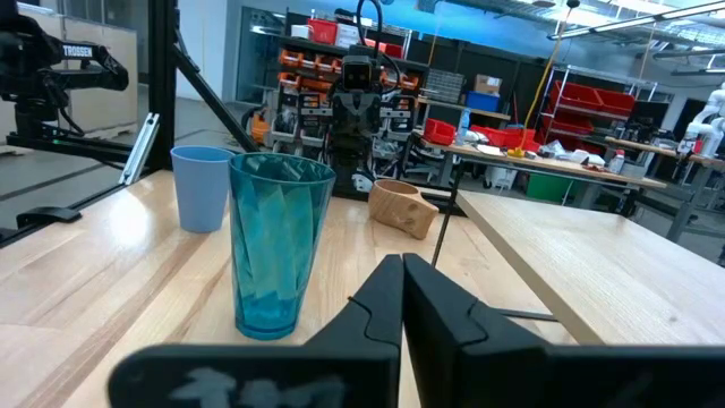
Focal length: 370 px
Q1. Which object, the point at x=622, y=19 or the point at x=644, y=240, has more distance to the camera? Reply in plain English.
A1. The point at x=622, y=19, by depth.

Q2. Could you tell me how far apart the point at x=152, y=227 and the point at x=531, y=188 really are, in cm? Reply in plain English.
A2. I'd say 477.9 cm.

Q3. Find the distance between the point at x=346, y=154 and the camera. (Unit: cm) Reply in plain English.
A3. I'd estimate 74.6 cm.

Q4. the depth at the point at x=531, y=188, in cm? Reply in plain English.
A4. The point at x=531, y=188 sits about 461.6 cm away.

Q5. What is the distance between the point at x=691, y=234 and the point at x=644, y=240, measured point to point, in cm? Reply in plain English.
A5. ~407.9 cm

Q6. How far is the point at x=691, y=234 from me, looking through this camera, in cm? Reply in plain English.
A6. Estimated at 333.1 cm.

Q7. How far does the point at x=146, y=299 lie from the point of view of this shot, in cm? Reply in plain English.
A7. About 35.7 cm from the camera.

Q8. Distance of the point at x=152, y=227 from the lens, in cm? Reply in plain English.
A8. Looks like 49.7 cm.

